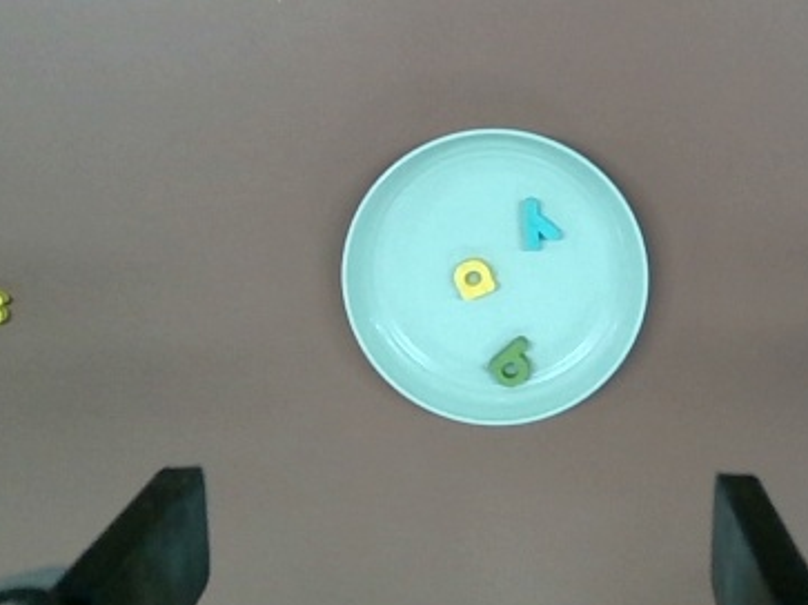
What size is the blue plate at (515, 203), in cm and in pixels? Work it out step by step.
Real span ≈ 19.7 cm
Edges: (343, 276), (646, 276)
Span in pixels = 646 - 343 = 303 px
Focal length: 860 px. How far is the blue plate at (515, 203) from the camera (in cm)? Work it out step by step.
Depth = focal length × real span / span in pixels = 860 × 19.7 / 303 = 55.9 cm
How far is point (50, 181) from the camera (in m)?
0.584
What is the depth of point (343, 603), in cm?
62.6
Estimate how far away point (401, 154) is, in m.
0.573
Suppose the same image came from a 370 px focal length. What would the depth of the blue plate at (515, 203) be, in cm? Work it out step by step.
Depth = focal length × real span / span in pixels = 370 × 19.7 / 303 = 24.1 cm
